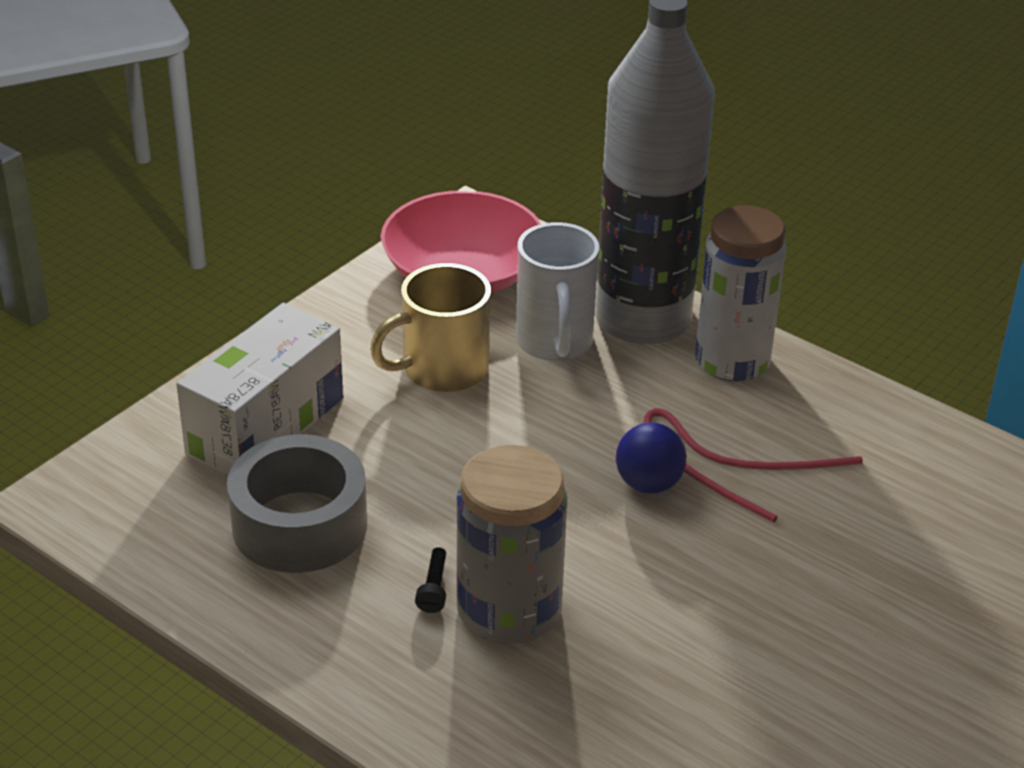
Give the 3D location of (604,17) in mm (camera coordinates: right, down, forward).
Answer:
(205, -811, 4054)

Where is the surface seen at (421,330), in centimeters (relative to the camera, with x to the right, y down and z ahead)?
(-7.6, -4.5, 153.2)

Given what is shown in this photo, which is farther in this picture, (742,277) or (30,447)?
(30,447)

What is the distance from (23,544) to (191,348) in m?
1.705

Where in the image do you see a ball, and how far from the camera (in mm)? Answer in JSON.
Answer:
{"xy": [651, 457], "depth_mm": 1433}

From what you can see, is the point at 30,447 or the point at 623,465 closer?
the point at 623,465

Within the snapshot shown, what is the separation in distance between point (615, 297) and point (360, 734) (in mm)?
500

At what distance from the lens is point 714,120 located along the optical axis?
3720 mm

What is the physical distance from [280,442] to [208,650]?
18.6cm

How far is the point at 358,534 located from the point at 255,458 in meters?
0.100

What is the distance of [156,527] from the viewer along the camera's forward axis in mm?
1430

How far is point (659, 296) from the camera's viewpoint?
5.221 ft

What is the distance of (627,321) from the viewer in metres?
1.612

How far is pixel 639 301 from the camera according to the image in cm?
159.5

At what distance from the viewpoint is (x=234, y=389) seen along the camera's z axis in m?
1.443

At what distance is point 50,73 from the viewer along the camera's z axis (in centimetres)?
293.6

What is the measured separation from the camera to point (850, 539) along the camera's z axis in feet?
4.704
